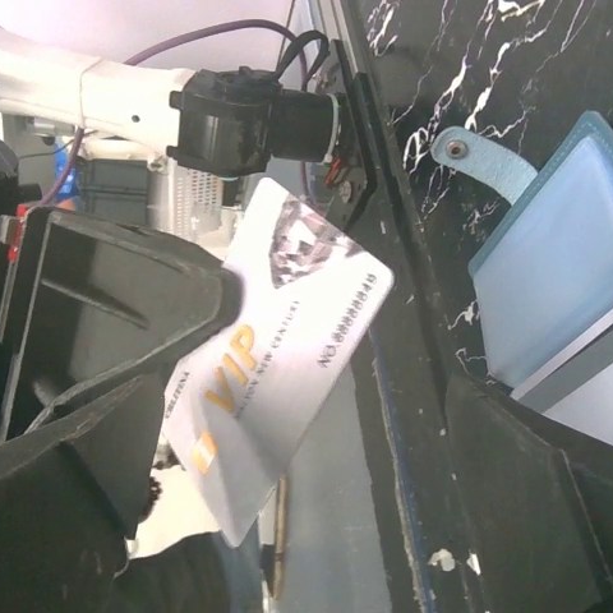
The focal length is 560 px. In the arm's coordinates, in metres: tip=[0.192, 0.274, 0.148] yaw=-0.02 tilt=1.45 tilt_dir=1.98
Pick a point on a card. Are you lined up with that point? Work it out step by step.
Card: pixel (252, 383)
Going straight down, the gripper lands at: (282, 377)
Gap right in the picture ~ -0.002 m
Gap up in the picture ~ -0.002 m
Picture right, in the arm's axes = (cos(yaw), sin(yaw)) = (cos(-0.02), sin(-0.02)) = (1.000, -0.020)
Picture up, in the arm's axes = (-sin(yaw), cos(yaw)) = (0.020, 1.000)
Move = gap right * picture right + gap up * picture up = -0.002 * (1.000, -0.020) + (-0.002) * (0.020, 1.000) = (-0.002, -0.002) m
Target = tip + move = (0.192, 0.274) + (-0.002, -0.002) = (0.190, 0.272) m
Distance to move = sqrt((-0.002)**2 + (-0.002)**2) = 0.003 m
Lined up (within 0.02 m)? 0.003 < 0.02, so yes
